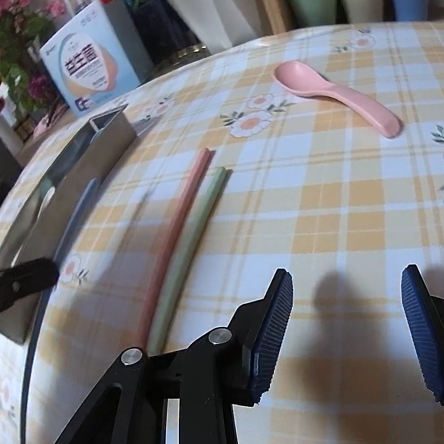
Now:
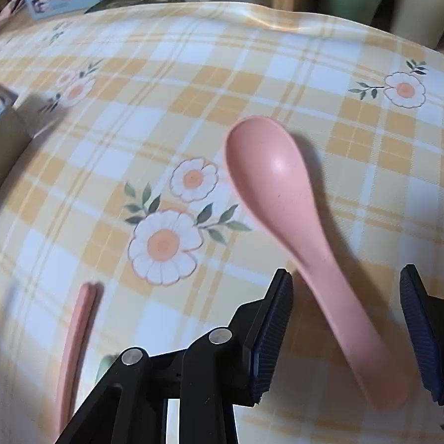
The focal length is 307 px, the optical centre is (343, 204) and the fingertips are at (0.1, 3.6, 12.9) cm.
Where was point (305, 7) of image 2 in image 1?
[292, 28]
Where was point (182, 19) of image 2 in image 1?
[220, 58]
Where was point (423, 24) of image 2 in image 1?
[366, 13]
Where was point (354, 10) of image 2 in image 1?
[321, 20]
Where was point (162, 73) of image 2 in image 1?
[221, 81]
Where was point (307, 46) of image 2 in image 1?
[301, 42]
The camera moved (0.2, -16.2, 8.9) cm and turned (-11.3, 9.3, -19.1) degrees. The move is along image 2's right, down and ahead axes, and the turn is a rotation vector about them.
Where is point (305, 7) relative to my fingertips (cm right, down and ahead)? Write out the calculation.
In image 1: (292, 28)
Lens distortion: too large to triangulate
Estimated depth: about 21.8 cm
Right of the camera: about -3.3 cm
Down from the camera: about -16.6 cm
Offset = (right, down, depth) - fingertips = (-3.3, -16.6, 21.8) - (0.1, 3.6, 12.9) = (-3.4, -20.2, 8.9) cm
Would closing now pinch that exact spot? no
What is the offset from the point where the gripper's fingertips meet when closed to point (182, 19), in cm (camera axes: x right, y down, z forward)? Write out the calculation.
In image 1: (220, 58)
Lens distortion: large, but it has little effect on this depth
Without the rotation = (220, 58) rotated by (11.3, -9.3, 19.1) degrees = (216, -91)
Disparity in y = -91 - 19 = -110 px
Pixels from centre = -91 - 204 = -295 px
Depth = (focal length * move down - pixels from centre * move ahead) / disparity = (307 * (-16.2) - (-295) * 8.9) / (-110) = (-4973.4 - (-2625.5)) / (-110) = -2347.9 / (-110) = 21.3 cm
Right of the camera: about -14.7 cm
Down from the camera: about -16.9 cm
Offset = (right, down, depth) - fingertips = (-14.7, -16.9, 21.3) - (0.1, 3.6, 12.9) = (-14.8, -20.5, 8.4) cm
Would closing now pinch that exact spot? no
